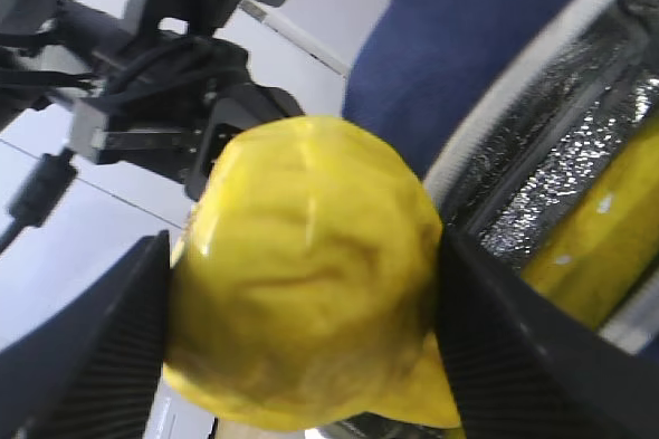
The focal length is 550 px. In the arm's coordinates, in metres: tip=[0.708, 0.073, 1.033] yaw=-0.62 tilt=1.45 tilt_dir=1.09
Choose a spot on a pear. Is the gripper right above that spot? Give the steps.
Pear: pixel (306, 350)
Spot straight below the gripper: (303, 265)
Offset right in the image ≈ 0.002 m
Offset up in the image ≈ -0.023 m
Image right, in the arm's axes = (cos(yaw), sin(yaw)) = (cos(-0.62), sin(-0.62)) = (0.814, -0.581)
Image up, in the arm's axes = (-sin(yaw), cos(yaw)) = (0.581, 0.814)
Move = offset right × image right + offset up × image up = 0.002 × (0.814, -0.581) + (-0.023) × (0.581, 0.814) = (-0.012, -0.020) m
Goal = tip + move = (0.708, 0.073) + (-0.012, -0.020) = (0.696, 0.053) m
Length of the move = √((-0.012)² + (-0.020)²) = 0.023 m
Lined up (within 0.02 m)? 0.023 ≥ 0.02, so no
